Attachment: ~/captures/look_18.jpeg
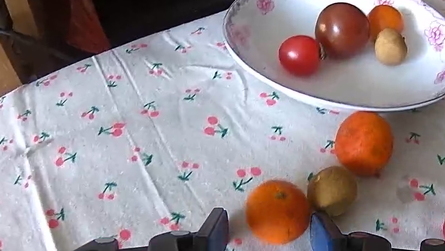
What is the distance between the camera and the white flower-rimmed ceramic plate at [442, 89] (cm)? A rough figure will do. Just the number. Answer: 20
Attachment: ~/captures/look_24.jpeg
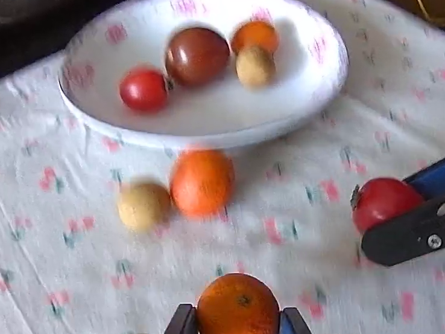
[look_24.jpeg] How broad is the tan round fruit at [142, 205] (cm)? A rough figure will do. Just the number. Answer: 3
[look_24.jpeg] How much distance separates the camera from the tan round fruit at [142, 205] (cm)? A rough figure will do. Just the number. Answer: 21
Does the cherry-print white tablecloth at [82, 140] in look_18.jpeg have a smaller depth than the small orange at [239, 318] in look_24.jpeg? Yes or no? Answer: no
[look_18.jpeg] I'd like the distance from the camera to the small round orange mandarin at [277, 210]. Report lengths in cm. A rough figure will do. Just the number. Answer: 15
